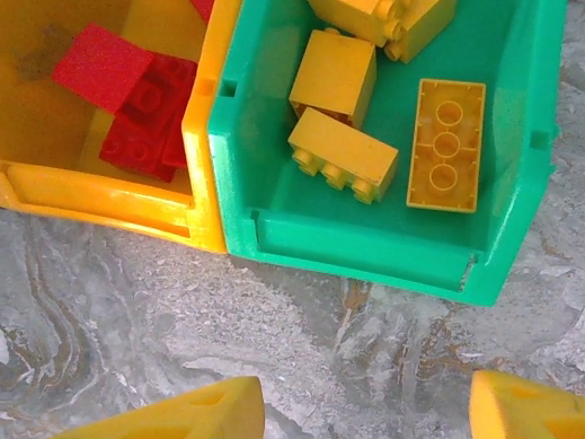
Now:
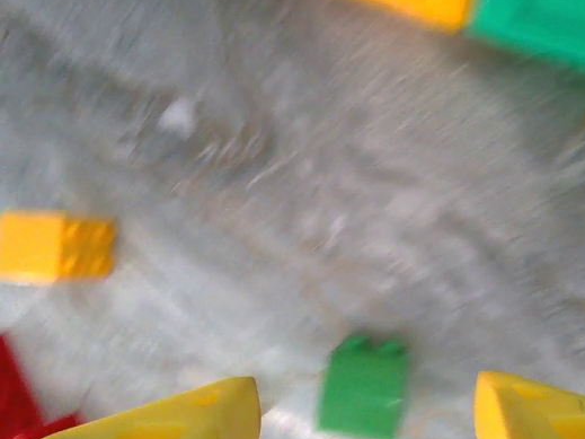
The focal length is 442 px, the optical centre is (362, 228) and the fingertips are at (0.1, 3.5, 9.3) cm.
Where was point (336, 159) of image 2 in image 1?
[150, 365]
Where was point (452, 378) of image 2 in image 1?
out of view
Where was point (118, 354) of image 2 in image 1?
out of view
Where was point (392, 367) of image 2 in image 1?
out of view
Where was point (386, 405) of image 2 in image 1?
out of view
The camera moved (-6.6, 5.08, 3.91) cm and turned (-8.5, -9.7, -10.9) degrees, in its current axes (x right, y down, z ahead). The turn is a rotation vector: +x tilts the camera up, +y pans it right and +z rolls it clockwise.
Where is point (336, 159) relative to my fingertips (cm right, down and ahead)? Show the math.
In image 1: (150, 365)
Lens distortion: small
With the camera's turn undone = (150, 365) rotated by (8.5, 9.7, 10.9) degrees = (226, 258)
Parallax in x = 226 - 336 = -110 px
Pixels from centre = 226 - 362 = -136 px
Depth = (focal length * move right - pixels from centre * move ahead) / parallax = (442 * (-6.6) - (-136) * 3.91) / (-110) = (-2917.2 - (-531.76)) / (-110) = -2385.44 / (-110) = 21.7 cm
Right of the camera = (x - centre x) * depth / focal length = (336 - 362) * 21.7 / 442 = -1.3 cm
Down from the camera = (y - centre y) * depth / focal length = (159 - 228) * 21.7 / 442 = -3.4 cm
Offset = (right, down, depth) - fingertips = (-1.3, -3.4, 21.7) - (0.1, 3.5, 9.3) = (-1.4, -6.9, 12.4) cm
Between the fingers? no
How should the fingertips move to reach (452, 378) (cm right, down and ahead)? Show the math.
In image 1: out of view, so can't triangulate
Estimated depth: about 19.1 cm
Right of the camera = (x - centre x) * depth / focal length = (452 - 362) * 19.1 / 442 = 3.9 cm
Down from the camera = (y - centre y) * depth / focal length = (378 - 228) * 19.1 / 442 = 6.5 cm
Offset = (right, down, depth) - fingertips = (3.9, 6.5, 19.1) - (0.1, 3.5, 9.3) = (3.8, 3.0, 9.8) cm
Between the fingers? no
